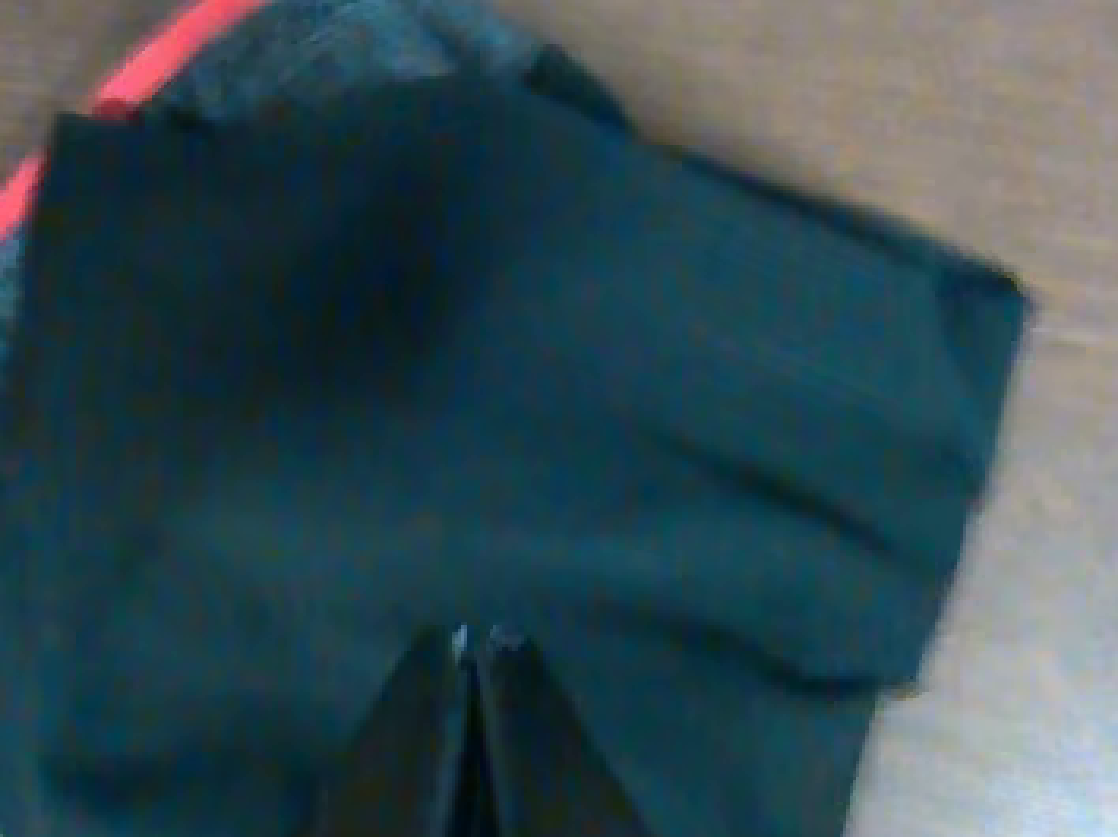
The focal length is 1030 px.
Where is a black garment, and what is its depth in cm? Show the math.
Position in the image: (462, 367)
Edge pixels: (2, 420), (931, 623)
Apparent size = sqrt((931 - 2)**2 + (623 - 420)**2) = 951 px
True size ~ 23.0 cm
Depth = focal length * true size / apparent size = 1030 * 23.0 / 951 = 24.9 cm
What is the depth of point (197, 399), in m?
0.254
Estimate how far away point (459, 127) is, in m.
0.247
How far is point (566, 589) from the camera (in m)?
0.234
